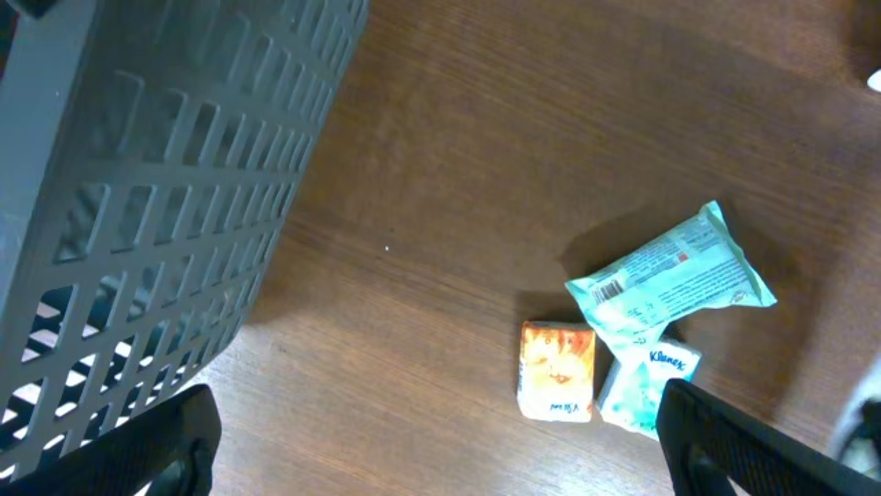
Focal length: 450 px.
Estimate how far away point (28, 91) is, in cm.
11.2
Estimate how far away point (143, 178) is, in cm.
16.7
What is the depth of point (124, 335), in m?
0.203
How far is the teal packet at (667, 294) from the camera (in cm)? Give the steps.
True size ≈ 11.6 cm
Edges: (597, 334), (742, 252)
Size in the image = √((742 - 597)² + (334 - 252)²) = 167 px
Depth = focal length · true size / size in the image = 450 · 11.6 / 167 = 31.3 cm
